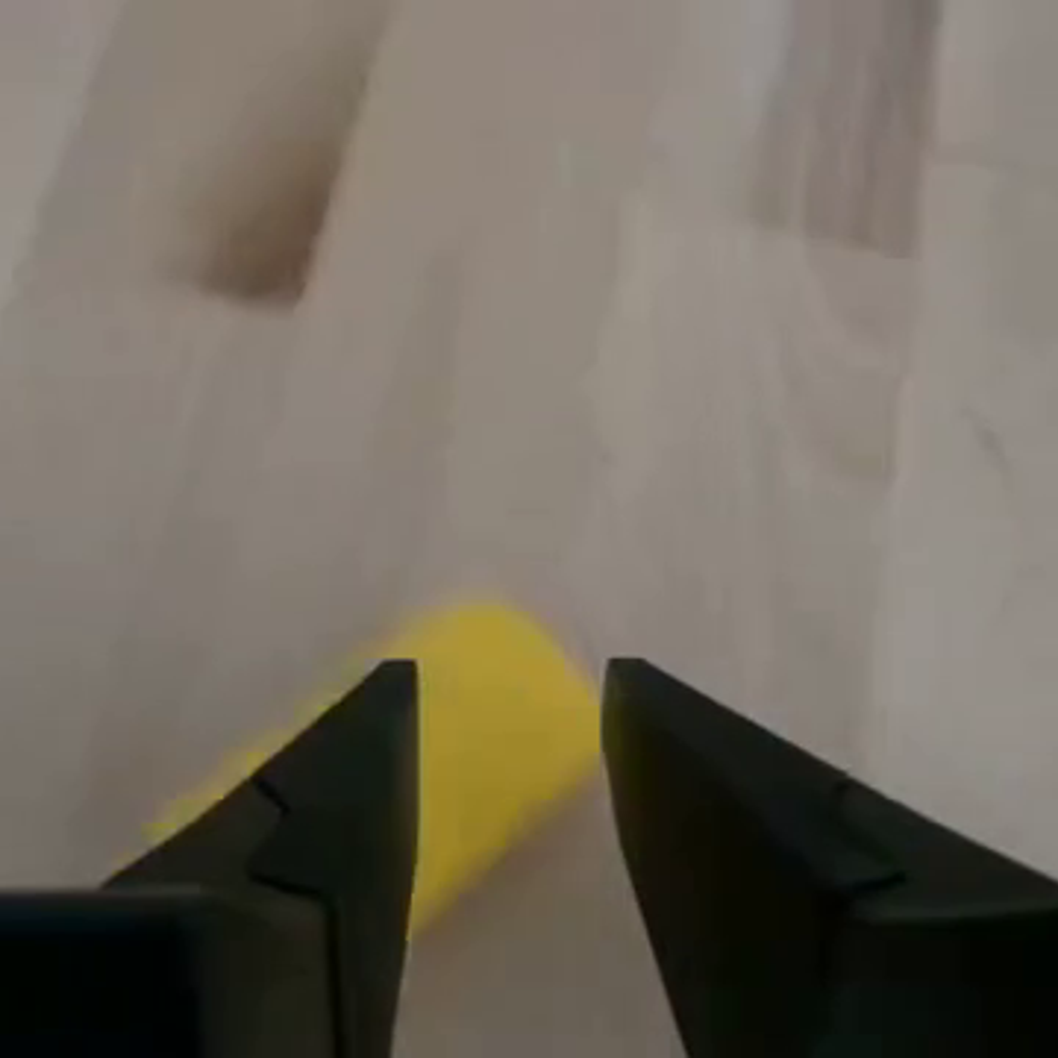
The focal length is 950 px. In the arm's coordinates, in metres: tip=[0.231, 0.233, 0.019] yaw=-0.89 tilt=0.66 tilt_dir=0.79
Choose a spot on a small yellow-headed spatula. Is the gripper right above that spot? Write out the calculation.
Small yellow-headed spatula: pixel (471, 733)
Where the gripper would land: (508, 718)
Gap right in the image ≈ -0.005 m
Gap up in the image ≈ -0.001 m
Image right, in the arm's axes = (cos(yaw), sin(yaw)) = (cos(-0.89), sin(-0.89)) = (0.629, -0.777)
Image up, in the arm's axes = (-sin(yaw), cos(yaw)) = (0.777, 0.629)
Move = gap right * image right + gap up * image up = -0.005 * (0.629, -0.777) + (-0.001) * (0.777, 0.629) = (-0.004, 0.003) m
Goal = tip + move = (0.231, 0.233) + (-0.004, 0.003) = (0.227, 0.236) m
Length of the move = sqrt((-0.004)^2 + 0.003^2) = 0.005 m
Lined up (within 0.02 m)? 0.005 < 0.02, so yes
